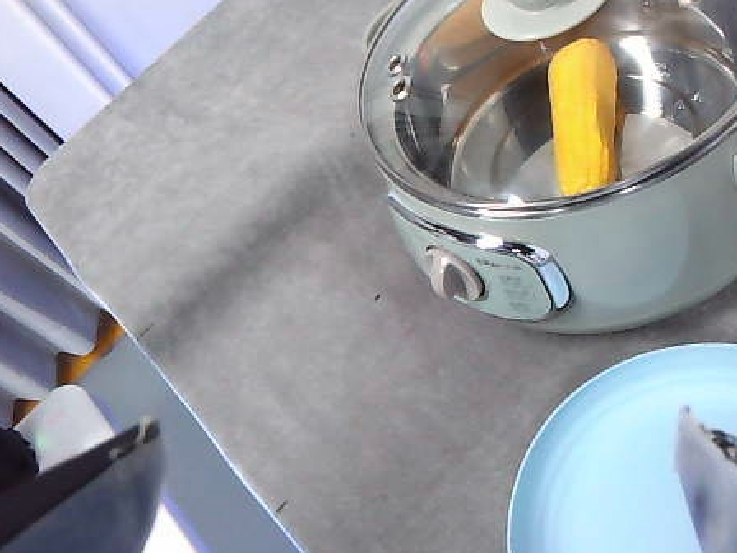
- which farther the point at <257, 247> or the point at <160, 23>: The point at <160, 23>
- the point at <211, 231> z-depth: 662 millimeters
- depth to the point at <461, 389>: 466 millimeters
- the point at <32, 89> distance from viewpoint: 1441 millimeters
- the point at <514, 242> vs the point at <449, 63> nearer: The point at <514, 242>
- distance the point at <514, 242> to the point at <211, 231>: 366 millimeters
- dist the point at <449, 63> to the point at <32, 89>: 1193 millimeters
